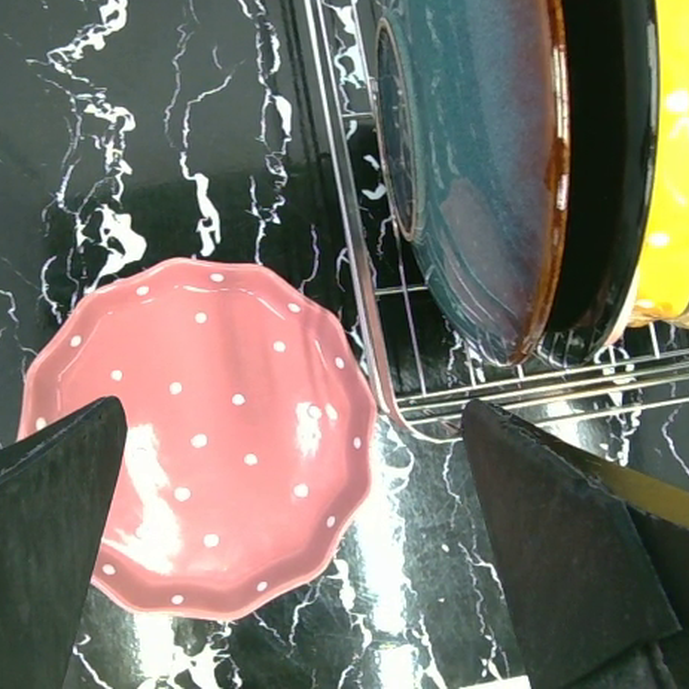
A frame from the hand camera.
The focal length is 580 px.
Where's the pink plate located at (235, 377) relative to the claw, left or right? left
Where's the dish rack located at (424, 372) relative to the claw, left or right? right
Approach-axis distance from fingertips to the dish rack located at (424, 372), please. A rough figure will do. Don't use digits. five inches
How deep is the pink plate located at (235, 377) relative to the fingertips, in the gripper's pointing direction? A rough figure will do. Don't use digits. five inches
